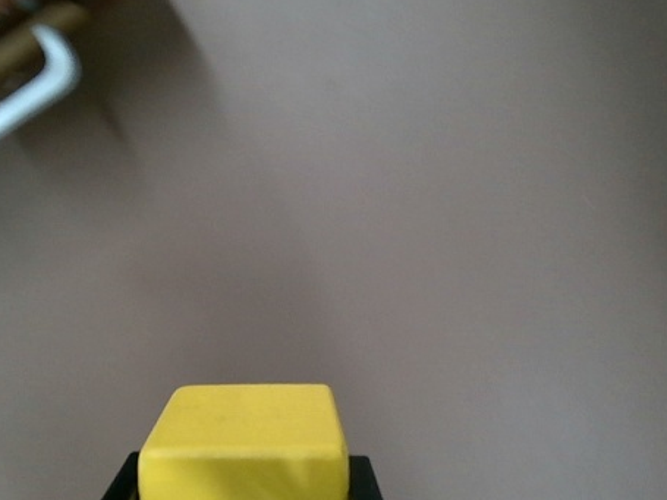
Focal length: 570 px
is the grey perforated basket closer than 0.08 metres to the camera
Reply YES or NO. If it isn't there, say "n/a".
n/a
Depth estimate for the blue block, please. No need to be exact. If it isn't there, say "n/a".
n/a
